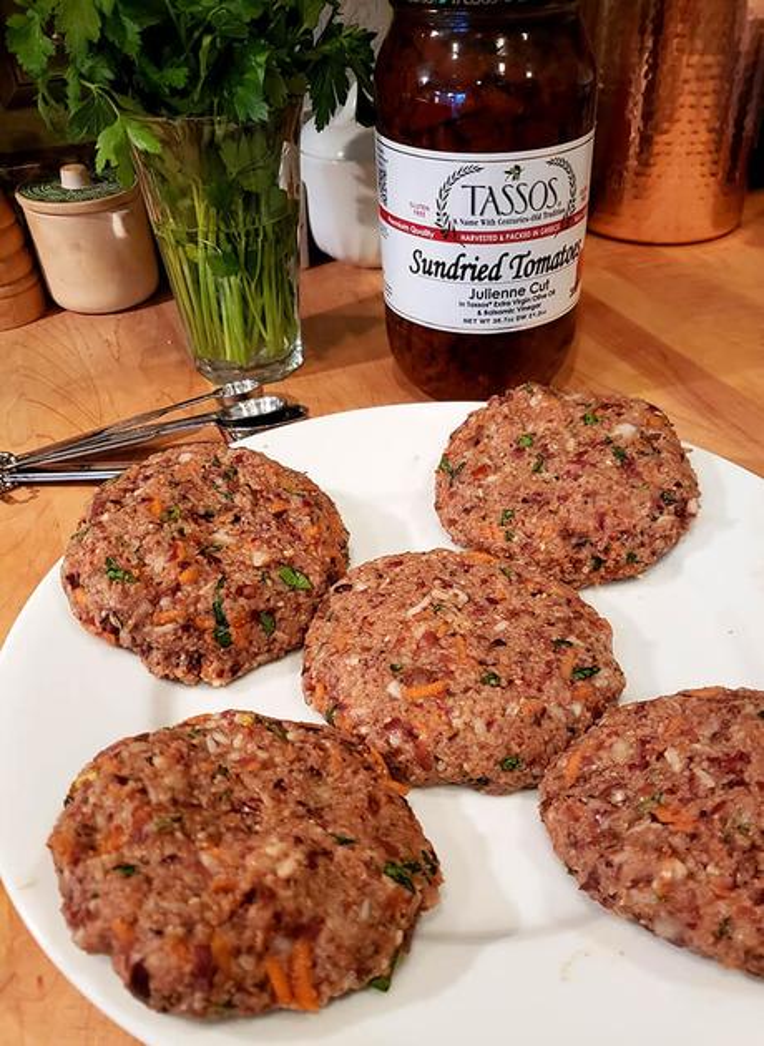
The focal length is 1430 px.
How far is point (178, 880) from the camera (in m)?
0.44
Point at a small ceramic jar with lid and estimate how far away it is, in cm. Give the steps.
Location: (90, 241)
Edges: (50, 181), (133, 304)
Size in pixels = √((133 − 50)² + (304 − 181)²) = 148 px
Actual size ≈ 7.7 cm
Distance = focal length × actual size / size in pixels = 1430 × 7.7 / 148 = 74.4 cm
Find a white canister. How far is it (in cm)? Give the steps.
Location: (342, 188)
Edges: (351, 92), (351, 264)
Size in pixels = 264 − 92 = 172 px
Actual size ≈ 9.3 cm
Distance = focal length × actual size / size in pixels = 1430 × 9.3 / 172 = 77.3 cm
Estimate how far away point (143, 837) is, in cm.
44.6
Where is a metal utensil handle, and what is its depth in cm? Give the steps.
Location: (128, 425)
Edges: (5, 465), (258, 382)
Size in pixels = √((258 − 5)² + (465 − 382)²) = 266 px
Actual size ≈ 12.0 cm
Distance = focal length × actual size / size in pixels = 1430 × 12.0 / 266 = 64.5 cm
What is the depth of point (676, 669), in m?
0.53
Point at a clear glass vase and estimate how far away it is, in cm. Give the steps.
Location: (230, 239)
Edges: (213, 120), (249, 376)
Size in pixels = √((249 − 213)² + (376 − 120)²) = 259 px
Actual size ≈ 11.6 cm
Distance = focal length × actual size / size in pixels = 1430 × 11.6 / 259 = 64.0 cm
